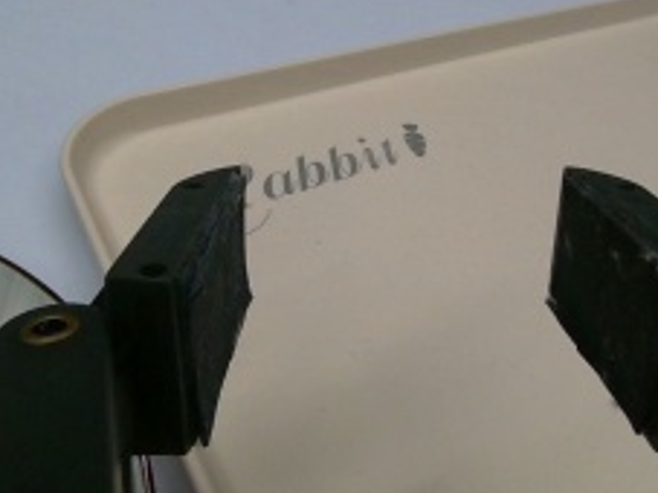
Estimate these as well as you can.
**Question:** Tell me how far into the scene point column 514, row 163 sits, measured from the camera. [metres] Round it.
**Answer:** It's 0.24 m away.

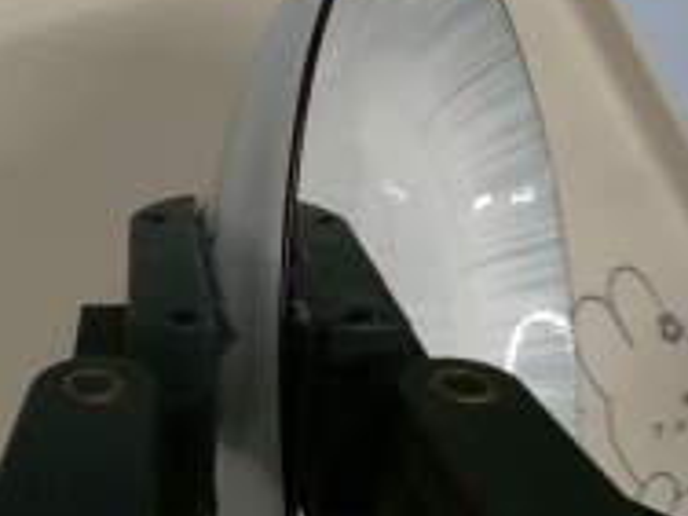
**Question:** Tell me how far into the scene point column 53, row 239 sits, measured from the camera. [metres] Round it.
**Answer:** It's 0.18 m away.

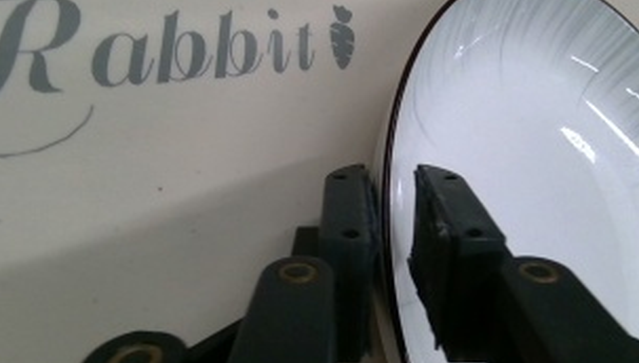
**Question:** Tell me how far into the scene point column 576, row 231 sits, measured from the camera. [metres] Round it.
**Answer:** It's 0.16 m away.

